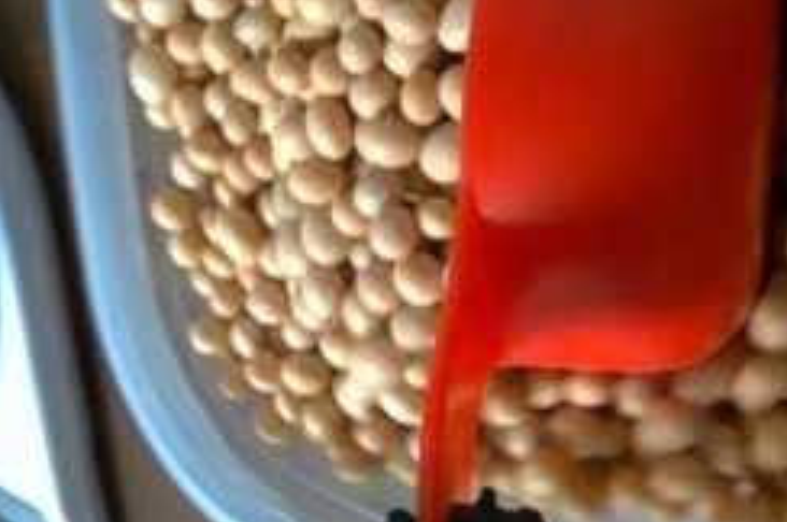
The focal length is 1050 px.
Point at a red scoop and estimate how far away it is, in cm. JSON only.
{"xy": [624, 20], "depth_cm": 10.4}
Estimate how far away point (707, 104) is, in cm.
10.4
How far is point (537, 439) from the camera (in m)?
0.134
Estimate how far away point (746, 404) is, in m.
0.119
